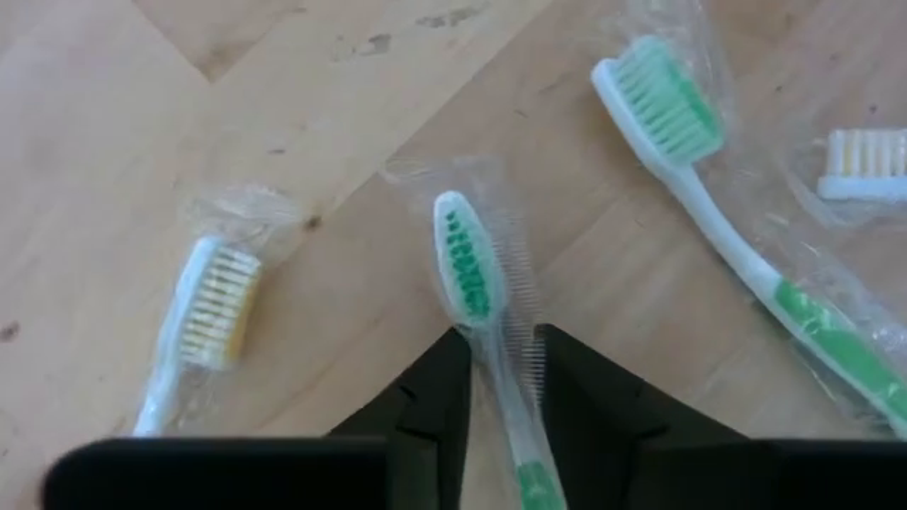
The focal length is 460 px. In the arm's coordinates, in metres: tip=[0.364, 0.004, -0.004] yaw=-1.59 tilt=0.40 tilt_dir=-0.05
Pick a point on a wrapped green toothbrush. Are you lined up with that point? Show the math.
Wrapped green toothbrush: at (489, 319)
Spot straight below the gripper: (499, 339)
Offset right in the picture ≈ -0.003 m
Offset up in the picture ≈ 0.006 m
Picture right, in the arm's axes = (cos(yaw), sin(yaw)) = (cos(-1.59), sin(-1.59)) = (-0.019, -1.000)
Picture up, in the arm's axes = (-sin(yaw), cos(yaw)) = (1.000, -0.019)
Move = offset right × picture right + offset up × picture up = -0.003 × (-0.019, -1.000) + 0.006 × (1.000, -0.019) = (0.006, 0.003) m
New position = tip + move = (0.364, 0.004) + (0.006, 0.003) = (0.370, 0.007) m
Length of the move = √(0.006² + 0.003²) = 0.007 m
Lined up (within 0.02 m)? 0.007 < 0.02, so yes
